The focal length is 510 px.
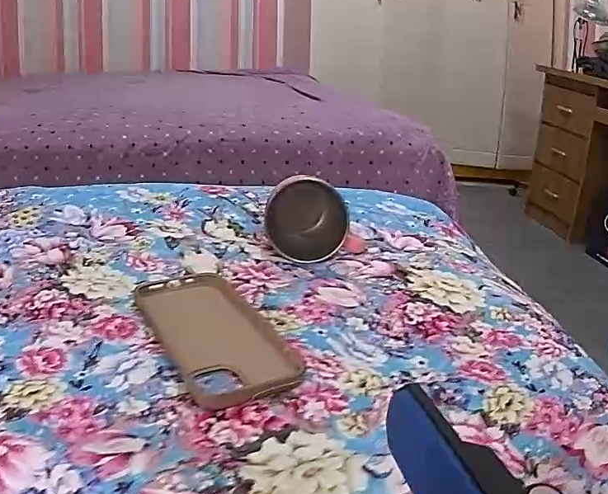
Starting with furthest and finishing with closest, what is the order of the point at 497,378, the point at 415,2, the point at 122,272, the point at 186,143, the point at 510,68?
the point at 510,68 > the point at 415,2 > the point at 186,143 > the point at 122,272 > the point at 497,378

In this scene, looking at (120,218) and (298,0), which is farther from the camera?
(298,0)

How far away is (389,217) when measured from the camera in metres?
0.58

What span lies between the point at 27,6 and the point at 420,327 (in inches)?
121.50

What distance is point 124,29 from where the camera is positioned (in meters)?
2.71

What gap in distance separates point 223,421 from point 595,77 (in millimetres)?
2258

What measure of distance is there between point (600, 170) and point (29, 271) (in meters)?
2.33

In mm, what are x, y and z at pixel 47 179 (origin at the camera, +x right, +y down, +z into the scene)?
(-575, -158, 1047)

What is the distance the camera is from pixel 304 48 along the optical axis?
255.2cm

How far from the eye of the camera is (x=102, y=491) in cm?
20.9

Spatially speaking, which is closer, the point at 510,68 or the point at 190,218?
the point at 190,218

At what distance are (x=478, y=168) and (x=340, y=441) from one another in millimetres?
2899

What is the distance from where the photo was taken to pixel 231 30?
2.88m

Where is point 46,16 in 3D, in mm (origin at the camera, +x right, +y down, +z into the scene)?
(-1464, -1409, 2548)

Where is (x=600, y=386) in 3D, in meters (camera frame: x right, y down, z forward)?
(0.232, 0.100, 0.330)

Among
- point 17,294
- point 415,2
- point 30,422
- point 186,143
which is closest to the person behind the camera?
point 30,422

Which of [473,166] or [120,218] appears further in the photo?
[473,166]

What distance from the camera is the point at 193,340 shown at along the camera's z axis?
34.2cm

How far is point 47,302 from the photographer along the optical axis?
0.36 meters

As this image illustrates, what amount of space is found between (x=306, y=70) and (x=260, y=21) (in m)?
0.64

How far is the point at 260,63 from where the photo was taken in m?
3.00

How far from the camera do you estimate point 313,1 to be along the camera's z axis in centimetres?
235.0

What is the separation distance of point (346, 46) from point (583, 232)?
1.47 meters
